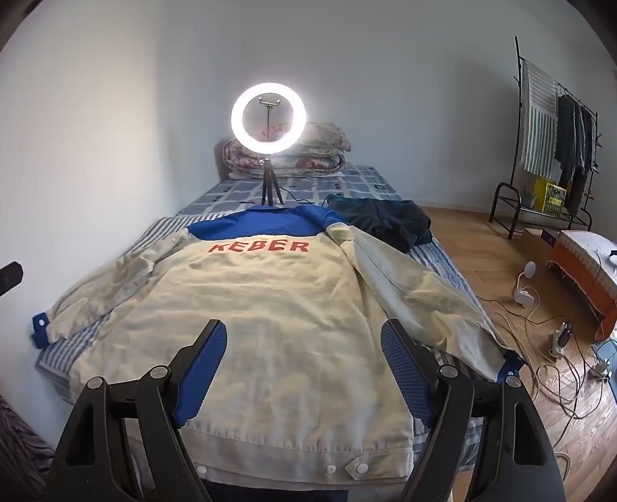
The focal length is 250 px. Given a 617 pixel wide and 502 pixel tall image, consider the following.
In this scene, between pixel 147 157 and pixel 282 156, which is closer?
pixel 147 157

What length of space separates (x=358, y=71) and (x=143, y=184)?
1.70m

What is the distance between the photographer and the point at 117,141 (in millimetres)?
618

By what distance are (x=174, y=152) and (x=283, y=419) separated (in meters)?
1.20

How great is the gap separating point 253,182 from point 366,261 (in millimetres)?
1090

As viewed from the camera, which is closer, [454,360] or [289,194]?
[454,360]

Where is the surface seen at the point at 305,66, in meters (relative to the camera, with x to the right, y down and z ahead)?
(-0.016, -1.446, 1.518)

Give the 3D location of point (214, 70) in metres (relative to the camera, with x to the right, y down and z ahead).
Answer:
(-0.625, -1.224, 1.227)

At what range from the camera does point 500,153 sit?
162.6 cm

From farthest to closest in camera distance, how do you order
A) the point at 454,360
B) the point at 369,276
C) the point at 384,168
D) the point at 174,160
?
1. the point at 384,168
2. the point at 174,160
3. the point at 369,276
4. the point at 454,360

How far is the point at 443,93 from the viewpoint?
148.2 centimetres

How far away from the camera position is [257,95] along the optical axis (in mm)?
779

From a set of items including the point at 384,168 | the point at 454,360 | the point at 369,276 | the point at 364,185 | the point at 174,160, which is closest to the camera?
the point at 454,360

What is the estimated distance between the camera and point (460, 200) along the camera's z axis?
193.8 cm

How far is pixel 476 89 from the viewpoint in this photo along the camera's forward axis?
1388 mm

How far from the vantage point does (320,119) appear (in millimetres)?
1737

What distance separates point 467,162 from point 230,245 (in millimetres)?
2114

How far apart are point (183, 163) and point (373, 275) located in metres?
1.10

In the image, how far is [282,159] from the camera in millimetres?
1377

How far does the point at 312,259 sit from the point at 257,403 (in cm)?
39.2

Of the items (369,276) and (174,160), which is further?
(174,160)

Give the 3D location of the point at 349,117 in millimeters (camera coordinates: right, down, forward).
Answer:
(330, -1051, 1710)

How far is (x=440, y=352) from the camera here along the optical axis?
0.39 m
